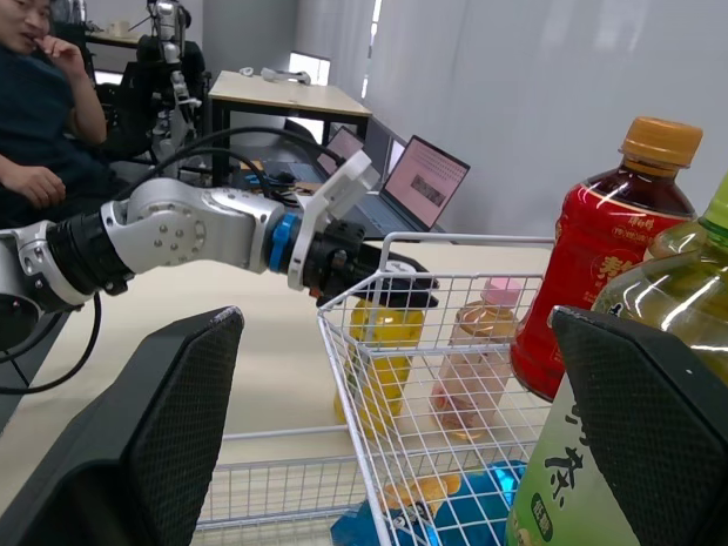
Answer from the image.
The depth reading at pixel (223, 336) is 0.089 m.
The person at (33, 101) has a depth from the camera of 1.114 m.
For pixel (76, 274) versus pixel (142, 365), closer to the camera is pixel (142, 365).
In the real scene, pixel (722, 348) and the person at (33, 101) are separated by 1.417 m, point to point.
